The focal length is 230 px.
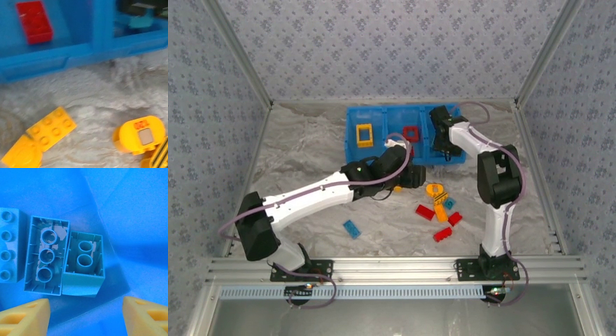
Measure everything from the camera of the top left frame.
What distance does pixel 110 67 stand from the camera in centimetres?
33.5

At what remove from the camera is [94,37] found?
0.264m

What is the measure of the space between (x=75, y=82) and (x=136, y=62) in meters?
0.100

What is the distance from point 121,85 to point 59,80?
0.283 ft

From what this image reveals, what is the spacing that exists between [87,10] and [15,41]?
0.366 ft

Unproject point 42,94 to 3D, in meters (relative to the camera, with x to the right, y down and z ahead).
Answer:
(-0.051, 0.013, 0.304)

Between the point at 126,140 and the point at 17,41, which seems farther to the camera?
the point at 17,41

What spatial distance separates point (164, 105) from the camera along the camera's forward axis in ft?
1.080

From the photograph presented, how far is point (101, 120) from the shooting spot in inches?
11.99

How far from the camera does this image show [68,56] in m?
0.268

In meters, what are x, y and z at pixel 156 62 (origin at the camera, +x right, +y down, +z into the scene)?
(0.114, -0.034, 0.353)

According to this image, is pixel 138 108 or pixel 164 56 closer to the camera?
pixel 138 108

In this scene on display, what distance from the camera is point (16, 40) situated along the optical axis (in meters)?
0.320

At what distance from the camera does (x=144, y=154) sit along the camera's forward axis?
293 millimetres

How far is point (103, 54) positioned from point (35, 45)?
9.3 centimetres

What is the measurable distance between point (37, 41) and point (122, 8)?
0.385ft

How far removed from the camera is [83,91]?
0.315 metres

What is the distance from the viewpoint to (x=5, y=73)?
0.258m

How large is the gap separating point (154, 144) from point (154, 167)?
0.091 feet

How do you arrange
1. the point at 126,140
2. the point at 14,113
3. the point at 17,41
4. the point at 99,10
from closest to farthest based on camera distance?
the point at 99,10, the point at 126,140, the point at 14,113, the point at 17,41

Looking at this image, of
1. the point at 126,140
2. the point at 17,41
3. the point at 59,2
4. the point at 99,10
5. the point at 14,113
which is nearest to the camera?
the point at 99,10

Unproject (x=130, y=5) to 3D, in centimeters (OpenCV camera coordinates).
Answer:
(5.0, -8.4, 24.9)

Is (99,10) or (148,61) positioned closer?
(99,10)
